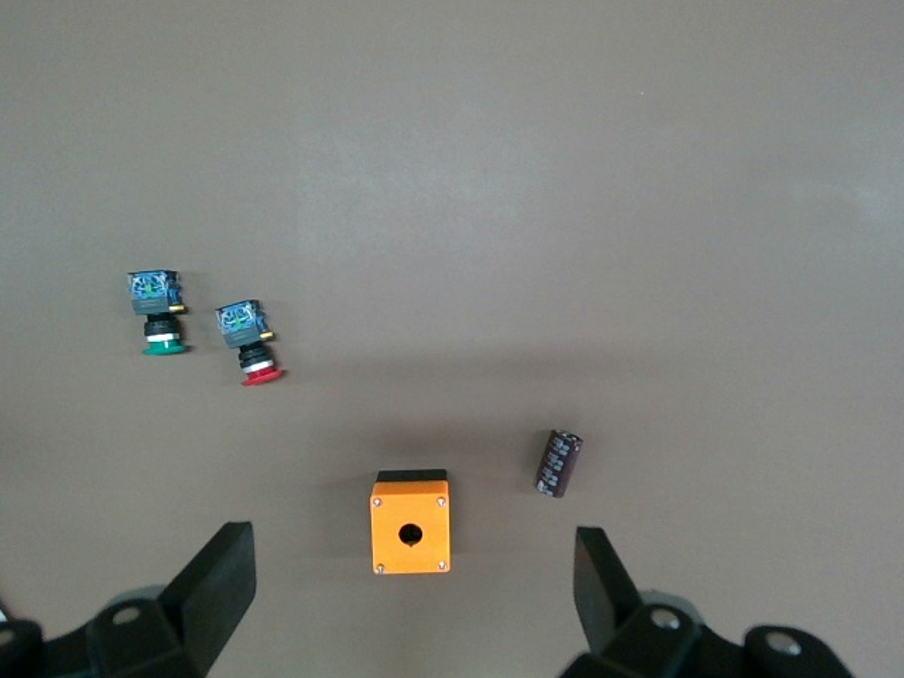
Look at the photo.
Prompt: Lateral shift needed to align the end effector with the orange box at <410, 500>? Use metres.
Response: left by 0.028 m

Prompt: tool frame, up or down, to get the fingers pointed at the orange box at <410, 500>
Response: down

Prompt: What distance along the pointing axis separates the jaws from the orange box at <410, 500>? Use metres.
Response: about 0.326 m

